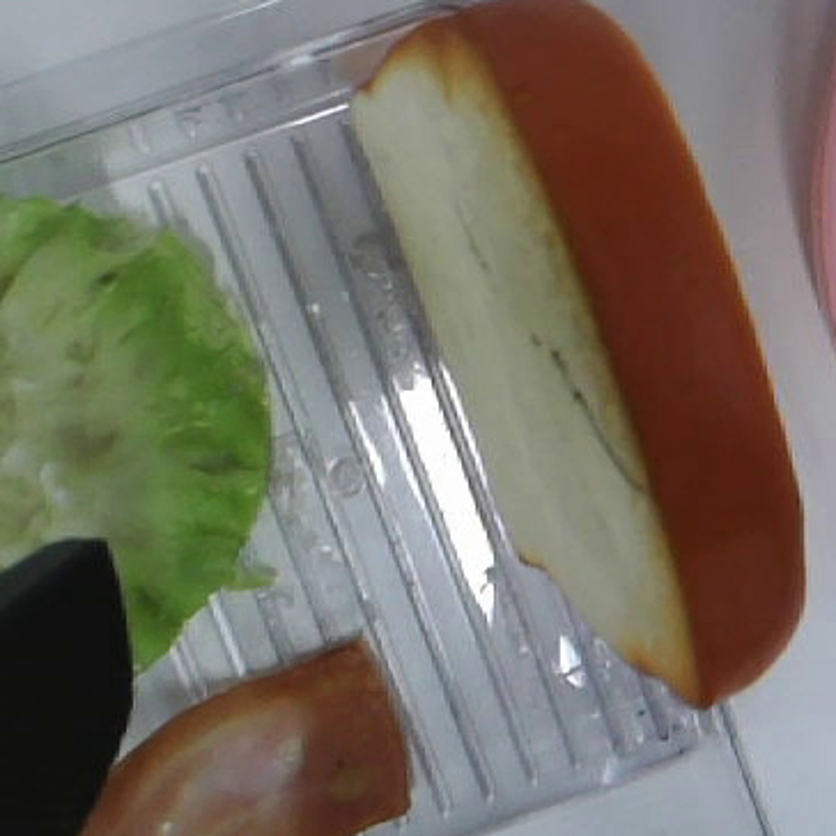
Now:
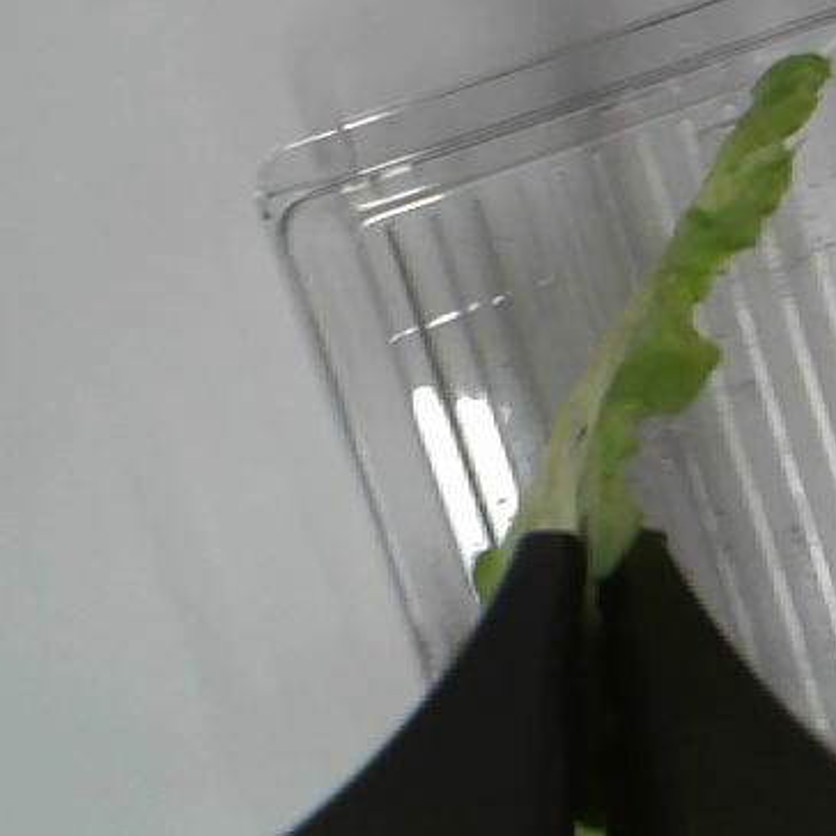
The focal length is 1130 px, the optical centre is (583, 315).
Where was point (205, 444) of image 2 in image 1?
out of view
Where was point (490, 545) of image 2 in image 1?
hidden
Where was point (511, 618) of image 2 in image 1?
on the gripper
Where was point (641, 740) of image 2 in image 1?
on the gripper
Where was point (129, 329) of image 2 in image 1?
out of view
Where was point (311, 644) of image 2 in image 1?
out of view
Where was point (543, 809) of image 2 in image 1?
on the gripper
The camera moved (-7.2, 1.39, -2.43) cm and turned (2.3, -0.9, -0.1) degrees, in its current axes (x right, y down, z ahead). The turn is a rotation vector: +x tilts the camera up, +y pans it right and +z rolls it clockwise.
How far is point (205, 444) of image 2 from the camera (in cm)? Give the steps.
In image 1: out of view, so can't triangulate
Estimated depth ≈ 28.3 cm
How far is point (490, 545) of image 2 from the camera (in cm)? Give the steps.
In image 1: hidden, so can't triangulate
Estimated depth ≈ 28.8 cm
